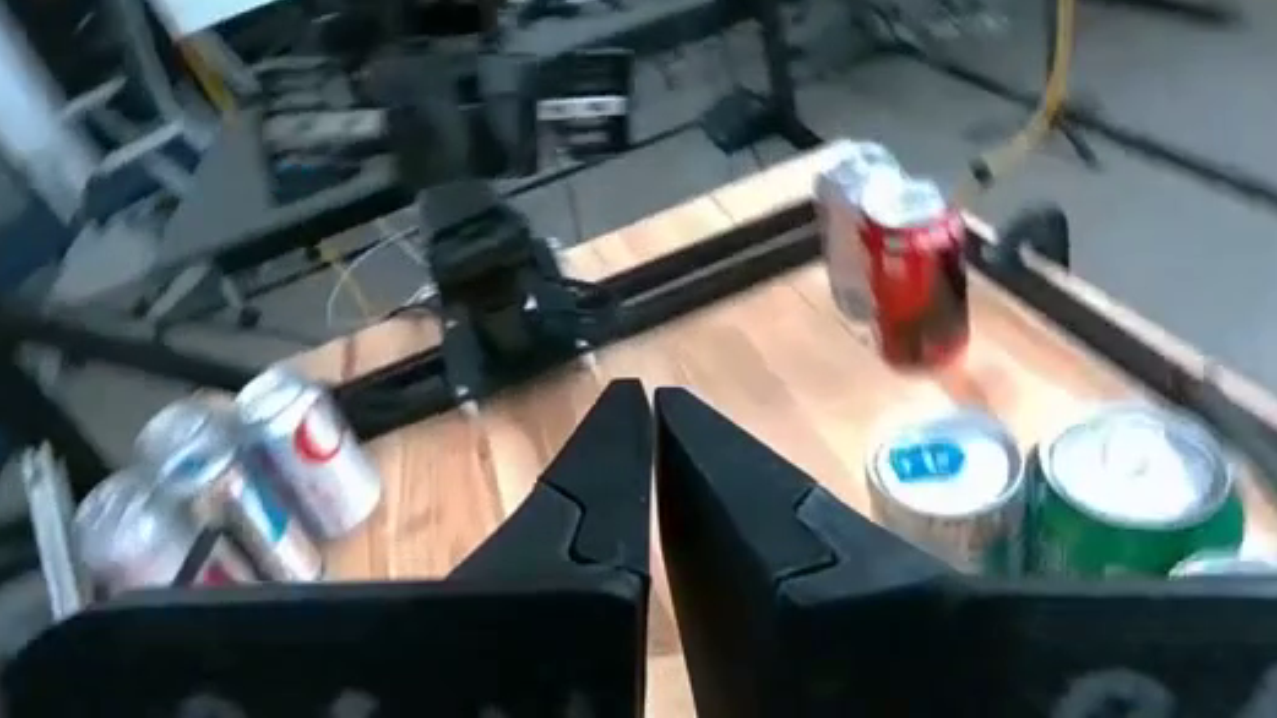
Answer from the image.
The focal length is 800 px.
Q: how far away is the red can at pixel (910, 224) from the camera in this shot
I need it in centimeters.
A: Approximately 50 centimeters.
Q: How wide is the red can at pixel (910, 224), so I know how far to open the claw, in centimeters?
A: Approximately 6 centimeters.
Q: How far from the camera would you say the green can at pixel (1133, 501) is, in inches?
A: Approximately 10 inches.
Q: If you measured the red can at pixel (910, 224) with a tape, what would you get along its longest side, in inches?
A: Approximately 5 inches.
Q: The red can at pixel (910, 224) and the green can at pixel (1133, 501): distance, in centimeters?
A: Approximately 27 centimeters.
